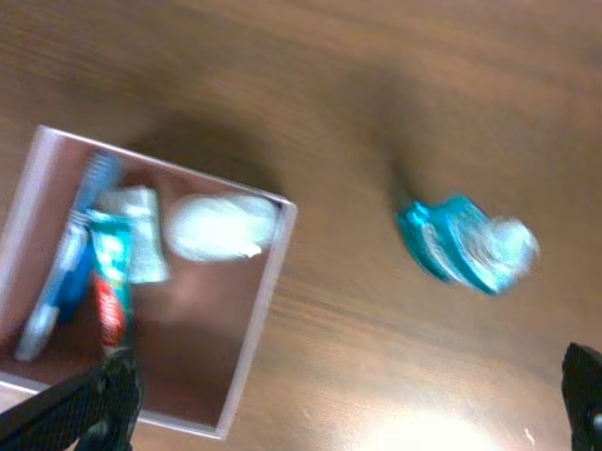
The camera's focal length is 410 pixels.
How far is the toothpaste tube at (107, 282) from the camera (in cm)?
33.5
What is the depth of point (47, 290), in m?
0.353
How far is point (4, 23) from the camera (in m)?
0.391
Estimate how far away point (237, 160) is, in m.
0.405
